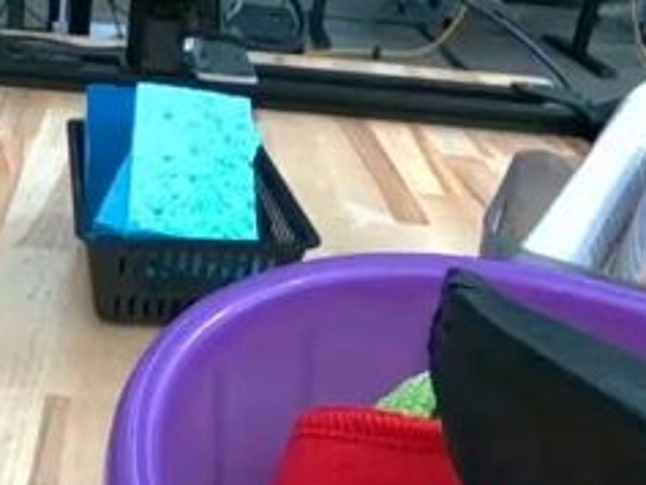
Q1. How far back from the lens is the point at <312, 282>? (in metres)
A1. 0.211 m

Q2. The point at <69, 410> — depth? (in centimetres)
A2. 36.1 cm

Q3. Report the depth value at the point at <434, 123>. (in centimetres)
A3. 78.0 cm

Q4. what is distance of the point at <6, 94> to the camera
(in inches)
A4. 26.8 in

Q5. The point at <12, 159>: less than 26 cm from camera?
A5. no

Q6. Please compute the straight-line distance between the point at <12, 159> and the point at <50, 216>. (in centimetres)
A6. 9.0 cm

